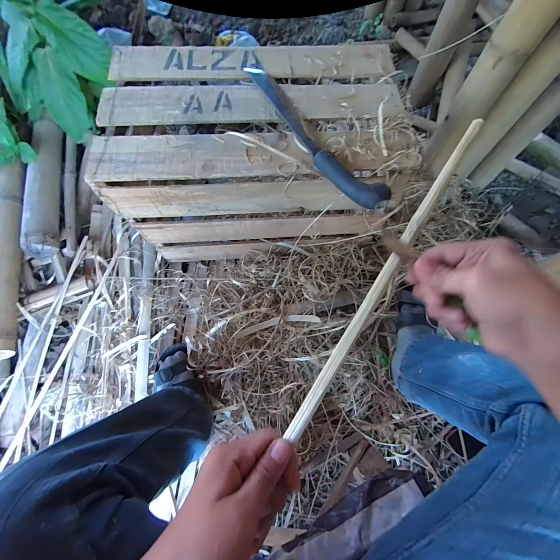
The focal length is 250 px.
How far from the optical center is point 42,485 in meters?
0.24

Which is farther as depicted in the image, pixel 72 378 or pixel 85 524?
pixel 72 378

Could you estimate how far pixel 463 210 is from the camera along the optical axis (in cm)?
73.7

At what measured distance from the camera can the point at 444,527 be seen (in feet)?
0.97

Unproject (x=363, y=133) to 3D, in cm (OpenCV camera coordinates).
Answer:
(15.2, -26.8, 45.9)

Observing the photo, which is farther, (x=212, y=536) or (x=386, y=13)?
(x=386, y=13)

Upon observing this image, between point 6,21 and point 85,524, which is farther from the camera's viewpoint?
point 6,21

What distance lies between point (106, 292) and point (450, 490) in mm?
848

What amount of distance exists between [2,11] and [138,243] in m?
0.70

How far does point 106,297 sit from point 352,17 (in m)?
1.53

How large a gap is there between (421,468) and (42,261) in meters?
1.16

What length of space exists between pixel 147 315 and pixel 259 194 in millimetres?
487

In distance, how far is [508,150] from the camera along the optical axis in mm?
710

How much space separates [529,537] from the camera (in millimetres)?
240

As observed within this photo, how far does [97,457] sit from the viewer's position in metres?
0.30

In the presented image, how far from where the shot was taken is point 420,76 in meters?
0.95

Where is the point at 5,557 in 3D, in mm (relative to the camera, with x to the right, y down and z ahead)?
(-214, 216, 196)

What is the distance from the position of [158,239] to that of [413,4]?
1.42 metres

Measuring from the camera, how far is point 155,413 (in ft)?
1.50

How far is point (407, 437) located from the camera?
0.62m

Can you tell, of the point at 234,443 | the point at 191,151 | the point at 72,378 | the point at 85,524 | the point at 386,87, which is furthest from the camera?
the point at 72,378

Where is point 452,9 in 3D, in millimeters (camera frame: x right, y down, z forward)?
(528, -829, 771)

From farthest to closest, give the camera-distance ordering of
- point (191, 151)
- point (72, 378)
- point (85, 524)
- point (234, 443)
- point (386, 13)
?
point (386, 13) > point (72, 378) > point (191, 151) > point (85, 524) > point (234, 443)
